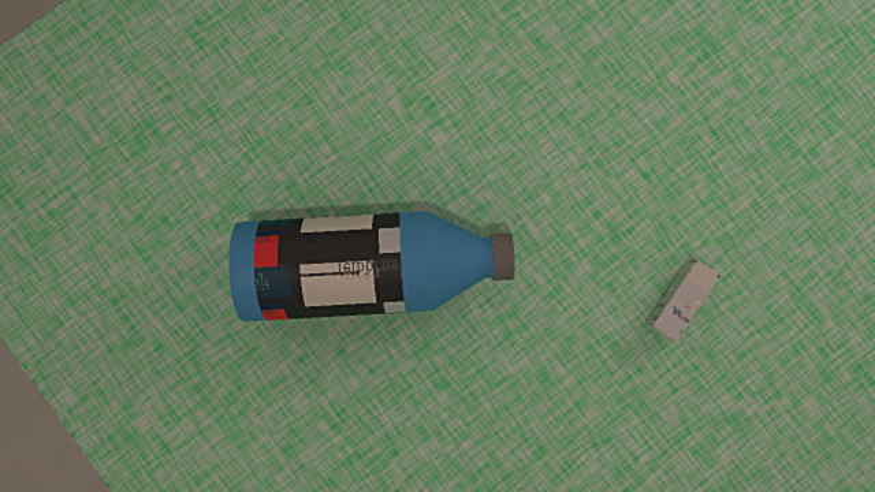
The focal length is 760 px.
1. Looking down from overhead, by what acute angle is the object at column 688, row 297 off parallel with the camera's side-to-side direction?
56°
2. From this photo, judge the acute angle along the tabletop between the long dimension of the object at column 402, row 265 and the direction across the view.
3°
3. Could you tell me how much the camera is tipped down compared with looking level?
87°
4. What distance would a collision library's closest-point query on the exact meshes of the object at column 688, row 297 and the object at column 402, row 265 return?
96 mm
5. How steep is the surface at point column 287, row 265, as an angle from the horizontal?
1°
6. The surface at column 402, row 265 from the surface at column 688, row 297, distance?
189 mm
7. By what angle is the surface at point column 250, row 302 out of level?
40°
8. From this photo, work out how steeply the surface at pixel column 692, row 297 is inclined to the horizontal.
0°
